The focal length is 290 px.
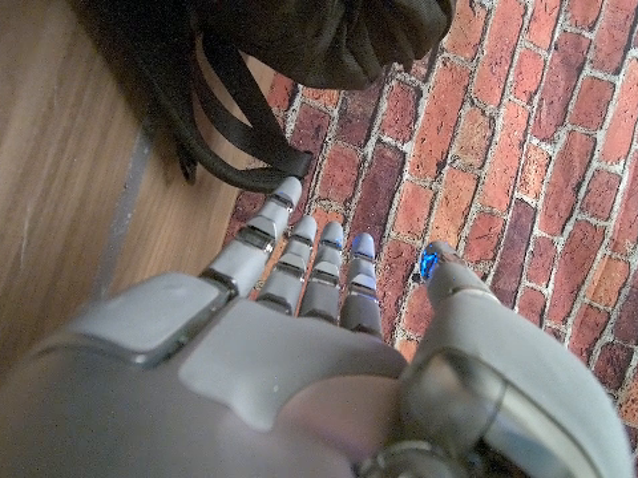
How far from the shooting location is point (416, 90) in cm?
49.4

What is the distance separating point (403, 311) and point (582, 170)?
41.2cm

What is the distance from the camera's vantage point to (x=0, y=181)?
14.2 centimetres

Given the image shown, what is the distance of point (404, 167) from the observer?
499mm

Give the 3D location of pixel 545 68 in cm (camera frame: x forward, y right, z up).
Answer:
(50.5, 41.1, 28.6)

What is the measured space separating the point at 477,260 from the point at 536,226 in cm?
13.1

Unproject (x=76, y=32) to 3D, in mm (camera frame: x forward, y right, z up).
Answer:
(156, -114, 91)

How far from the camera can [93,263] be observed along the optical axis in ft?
0.695

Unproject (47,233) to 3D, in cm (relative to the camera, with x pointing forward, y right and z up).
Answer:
(17.1, -14.2, 0.3)

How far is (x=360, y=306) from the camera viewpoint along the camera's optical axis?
119 millimetres

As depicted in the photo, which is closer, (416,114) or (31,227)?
(31,227)

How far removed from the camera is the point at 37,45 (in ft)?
0.462

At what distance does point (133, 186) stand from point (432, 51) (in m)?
0.494

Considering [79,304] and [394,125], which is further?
[394,125]

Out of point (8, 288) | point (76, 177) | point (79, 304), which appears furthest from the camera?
point (79, 304)

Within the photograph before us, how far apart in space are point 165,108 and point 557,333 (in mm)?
687

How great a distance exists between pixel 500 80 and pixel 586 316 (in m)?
0.444

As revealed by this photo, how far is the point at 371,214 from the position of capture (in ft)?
1.651

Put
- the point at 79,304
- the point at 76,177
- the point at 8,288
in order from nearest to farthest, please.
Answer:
the point at 8,288, the point at 76,177, the point at 79,304

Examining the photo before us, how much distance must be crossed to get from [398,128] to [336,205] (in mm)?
160

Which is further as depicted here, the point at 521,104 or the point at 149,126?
the point at 521,104

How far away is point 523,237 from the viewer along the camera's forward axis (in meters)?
0.507

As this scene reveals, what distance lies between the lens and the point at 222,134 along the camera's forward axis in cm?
29.0
